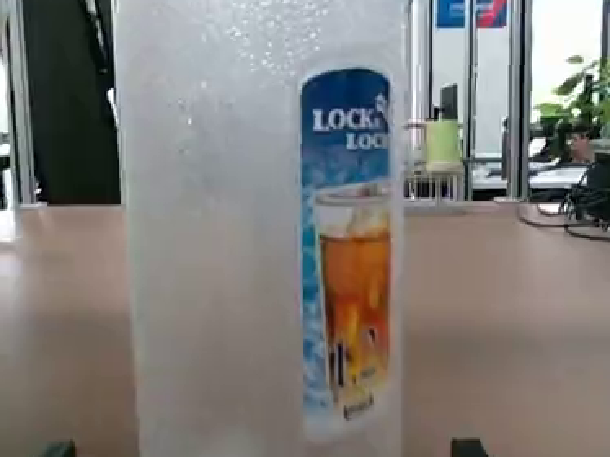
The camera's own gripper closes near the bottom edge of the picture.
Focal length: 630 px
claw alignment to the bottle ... 0 centimeters to the left, 5 centimeters up
